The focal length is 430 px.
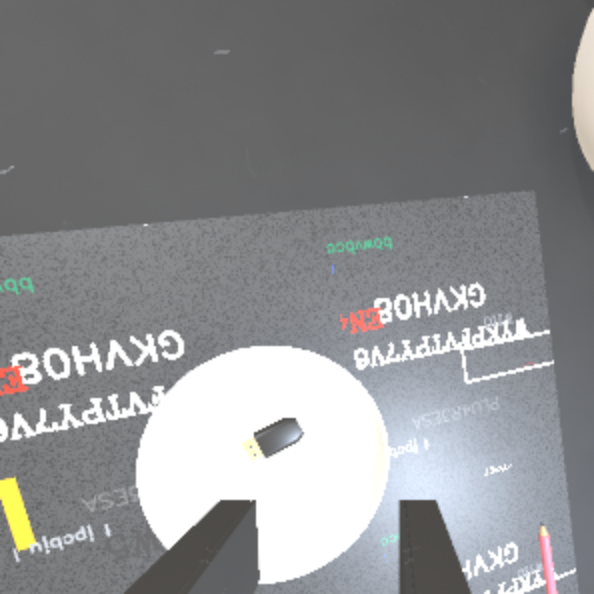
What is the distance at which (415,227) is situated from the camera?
1.049 ft

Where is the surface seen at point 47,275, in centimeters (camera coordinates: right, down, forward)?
(-13.5, -0.7, 29.4)

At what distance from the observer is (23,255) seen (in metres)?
0.294

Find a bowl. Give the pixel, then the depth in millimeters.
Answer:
(287, 485), 287 millimeters

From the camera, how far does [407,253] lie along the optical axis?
31.7 centimetres

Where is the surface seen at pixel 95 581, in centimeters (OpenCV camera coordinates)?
(-12.3, 18.0, 27.4)

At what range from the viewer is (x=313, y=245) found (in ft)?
1.020

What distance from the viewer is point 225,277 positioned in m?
0.303

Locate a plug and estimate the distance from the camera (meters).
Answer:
(273, 439), 0.280 meters

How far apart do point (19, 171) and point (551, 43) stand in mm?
377

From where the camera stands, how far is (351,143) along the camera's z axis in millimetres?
323

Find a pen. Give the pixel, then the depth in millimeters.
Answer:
(551, 585), 292 millimeters

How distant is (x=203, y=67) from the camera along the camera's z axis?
0.317m

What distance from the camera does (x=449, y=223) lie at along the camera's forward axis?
323mm
